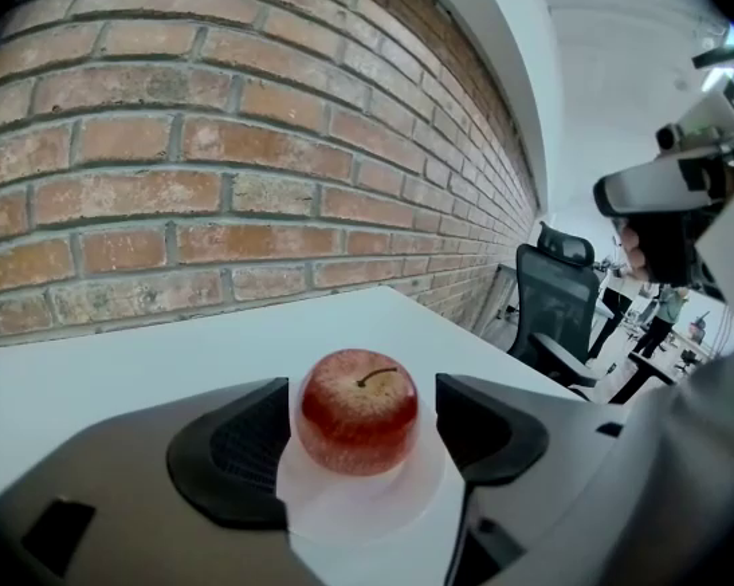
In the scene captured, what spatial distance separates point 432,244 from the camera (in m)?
0.521

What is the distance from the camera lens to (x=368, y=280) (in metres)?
0.409

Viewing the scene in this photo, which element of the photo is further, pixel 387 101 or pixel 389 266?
pixel 389 266

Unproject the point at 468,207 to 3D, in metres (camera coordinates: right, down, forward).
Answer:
(0.334, -0.280, 0.588)

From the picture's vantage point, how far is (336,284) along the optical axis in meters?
0.356

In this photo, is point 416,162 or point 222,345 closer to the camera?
point 222,345

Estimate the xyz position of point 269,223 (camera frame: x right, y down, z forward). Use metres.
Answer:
(-0.126, -0.089, 0.237)

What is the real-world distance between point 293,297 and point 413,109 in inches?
16.13

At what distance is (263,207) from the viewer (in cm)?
22.3

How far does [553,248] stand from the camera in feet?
2.358

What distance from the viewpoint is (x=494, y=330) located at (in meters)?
2.037

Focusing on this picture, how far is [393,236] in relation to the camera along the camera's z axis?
1.331ft

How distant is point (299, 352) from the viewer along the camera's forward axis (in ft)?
0.728

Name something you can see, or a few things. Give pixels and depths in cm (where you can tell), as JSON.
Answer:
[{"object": "red apple", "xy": [358, 411], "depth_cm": 7.3}, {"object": "small white plate", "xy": [381, 508]}]

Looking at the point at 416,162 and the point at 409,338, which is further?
the point at 416,162

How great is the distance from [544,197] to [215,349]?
2457 millimetres

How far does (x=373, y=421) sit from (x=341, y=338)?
0.627ft

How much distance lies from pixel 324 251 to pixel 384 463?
0.939ft
